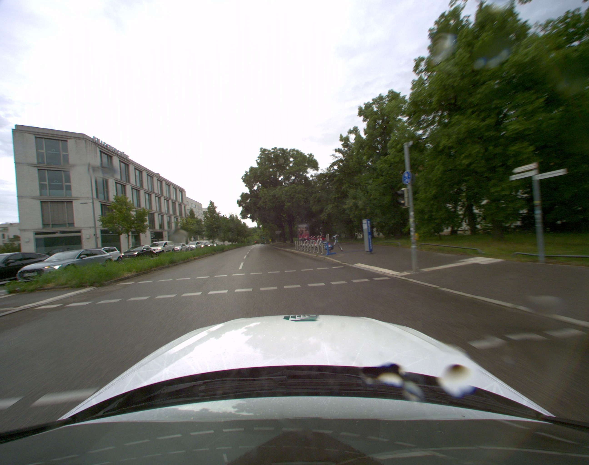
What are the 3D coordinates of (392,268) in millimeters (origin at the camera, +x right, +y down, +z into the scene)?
(3310, 1320, 7787)

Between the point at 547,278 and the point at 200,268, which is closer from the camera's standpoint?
the point at 547,278

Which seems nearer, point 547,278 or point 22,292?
point 547,278

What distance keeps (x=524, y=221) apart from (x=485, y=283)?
23762 mm

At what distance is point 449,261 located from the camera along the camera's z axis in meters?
7.99

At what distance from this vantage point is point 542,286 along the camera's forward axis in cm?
470

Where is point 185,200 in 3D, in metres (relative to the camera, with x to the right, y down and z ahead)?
(-33.67, -9.14, 65.75)

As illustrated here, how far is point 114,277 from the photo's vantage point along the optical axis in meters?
9.00

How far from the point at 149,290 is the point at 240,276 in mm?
2864

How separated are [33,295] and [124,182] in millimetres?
38457

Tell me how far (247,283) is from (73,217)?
3562 cm

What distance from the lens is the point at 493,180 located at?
37.4 ft

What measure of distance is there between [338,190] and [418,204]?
27.7ft

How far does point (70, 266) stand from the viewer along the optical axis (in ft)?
31.9

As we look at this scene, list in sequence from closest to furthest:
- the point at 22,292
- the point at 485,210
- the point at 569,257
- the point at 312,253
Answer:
the point at 569,257, the point at 22,292, the point at 485,210, the point at 312,253

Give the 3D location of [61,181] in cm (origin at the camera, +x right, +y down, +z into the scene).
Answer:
(-3566, -738, 3315)

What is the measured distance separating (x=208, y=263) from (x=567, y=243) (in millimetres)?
17914

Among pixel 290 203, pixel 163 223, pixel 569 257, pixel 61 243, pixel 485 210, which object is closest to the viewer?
pixel 569 257

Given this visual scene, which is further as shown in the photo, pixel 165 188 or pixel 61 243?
pixel 165 188

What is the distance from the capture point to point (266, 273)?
855 cm

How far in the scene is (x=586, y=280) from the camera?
15.6ft

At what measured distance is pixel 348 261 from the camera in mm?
10343

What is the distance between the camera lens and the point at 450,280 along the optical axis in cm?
579
